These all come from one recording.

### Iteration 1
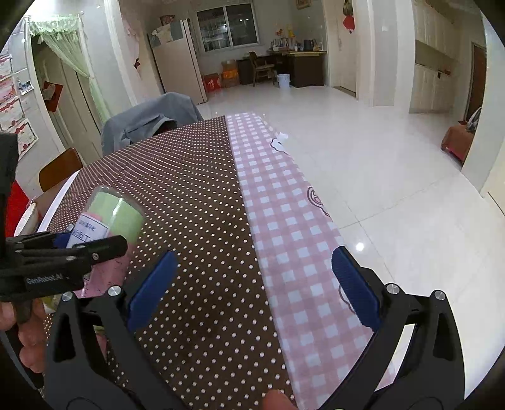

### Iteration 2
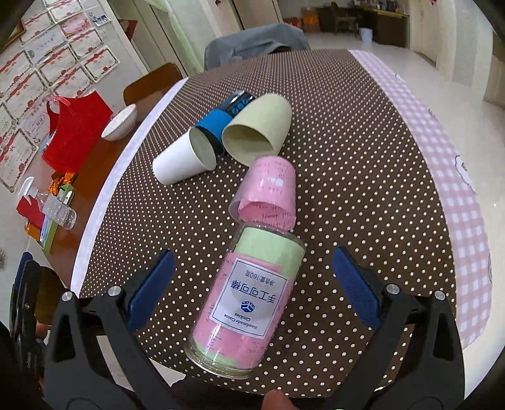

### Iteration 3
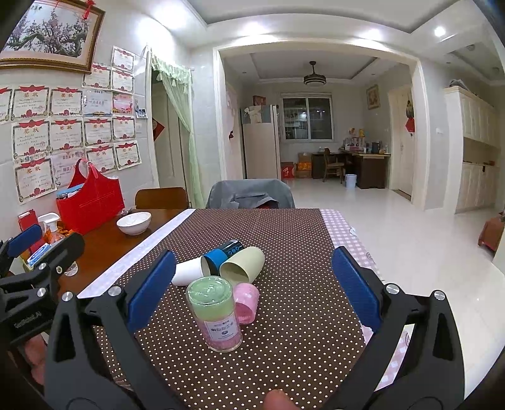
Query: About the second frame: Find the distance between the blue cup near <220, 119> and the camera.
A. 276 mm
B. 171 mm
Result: A
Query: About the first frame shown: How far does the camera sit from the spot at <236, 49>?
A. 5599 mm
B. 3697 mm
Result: B
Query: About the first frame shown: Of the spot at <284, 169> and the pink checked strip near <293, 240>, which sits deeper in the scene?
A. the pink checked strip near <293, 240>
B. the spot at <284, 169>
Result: B
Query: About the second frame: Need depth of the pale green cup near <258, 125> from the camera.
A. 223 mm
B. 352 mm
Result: A
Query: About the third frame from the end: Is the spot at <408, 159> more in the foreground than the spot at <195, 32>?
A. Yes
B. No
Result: A
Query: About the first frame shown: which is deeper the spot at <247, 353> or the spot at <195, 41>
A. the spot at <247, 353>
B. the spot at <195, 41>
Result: B
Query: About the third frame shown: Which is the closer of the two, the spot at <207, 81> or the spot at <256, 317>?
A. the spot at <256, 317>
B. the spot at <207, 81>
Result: A
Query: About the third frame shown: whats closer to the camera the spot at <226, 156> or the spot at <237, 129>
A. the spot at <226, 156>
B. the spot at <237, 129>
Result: A
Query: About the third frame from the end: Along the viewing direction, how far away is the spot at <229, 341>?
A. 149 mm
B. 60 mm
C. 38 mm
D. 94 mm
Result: A
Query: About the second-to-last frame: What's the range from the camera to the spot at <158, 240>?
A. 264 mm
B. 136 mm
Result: A
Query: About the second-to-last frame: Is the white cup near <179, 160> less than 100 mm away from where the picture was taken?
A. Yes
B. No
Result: B
